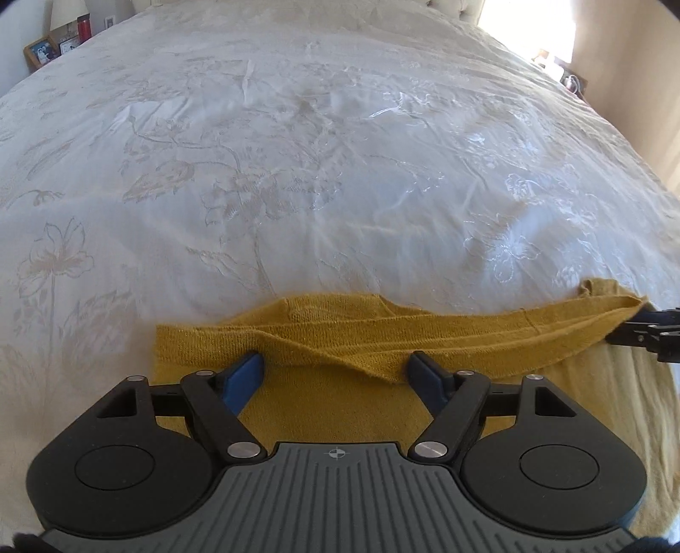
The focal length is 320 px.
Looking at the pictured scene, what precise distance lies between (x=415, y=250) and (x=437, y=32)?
3.149 feet

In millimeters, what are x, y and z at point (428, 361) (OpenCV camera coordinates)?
(38, 31, 125)

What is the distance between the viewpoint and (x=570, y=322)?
6.95 inches

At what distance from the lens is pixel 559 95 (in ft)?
2.198

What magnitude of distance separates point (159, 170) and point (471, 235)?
241mm

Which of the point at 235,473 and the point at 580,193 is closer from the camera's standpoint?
the point at 235,473

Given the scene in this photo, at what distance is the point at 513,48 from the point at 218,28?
1.368 meters

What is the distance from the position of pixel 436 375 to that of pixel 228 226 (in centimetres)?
14.4

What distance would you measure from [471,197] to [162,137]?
0.911 feet

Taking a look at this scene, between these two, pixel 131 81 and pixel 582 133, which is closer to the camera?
pixel 131 81

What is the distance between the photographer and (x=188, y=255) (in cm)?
16.7

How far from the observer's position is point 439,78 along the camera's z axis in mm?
467

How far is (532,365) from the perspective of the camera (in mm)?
150

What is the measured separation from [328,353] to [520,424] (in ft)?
0.316

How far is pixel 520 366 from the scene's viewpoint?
5.85 inches

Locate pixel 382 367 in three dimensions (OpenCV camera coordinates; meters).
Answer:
(0.022, 0.039, 0.145)

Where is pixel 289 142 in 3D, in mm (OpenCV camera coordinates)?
(-41, -123, 248)

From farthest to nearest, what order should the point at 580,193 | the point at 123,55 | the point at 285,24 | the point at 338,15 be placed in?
the point at 338,15
the point at 285,24
the point at 123,55
the point at 580,193

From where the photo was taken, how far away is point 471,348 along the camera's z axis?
149 millimetres

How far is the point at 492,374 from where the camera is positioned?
0.478 ft

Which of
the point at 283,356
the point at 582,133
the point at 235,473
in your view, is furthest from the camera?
the point at 582,133

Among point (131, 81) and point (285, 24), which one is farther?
point (285, 24)

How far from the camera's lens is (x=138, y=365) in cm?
12.9
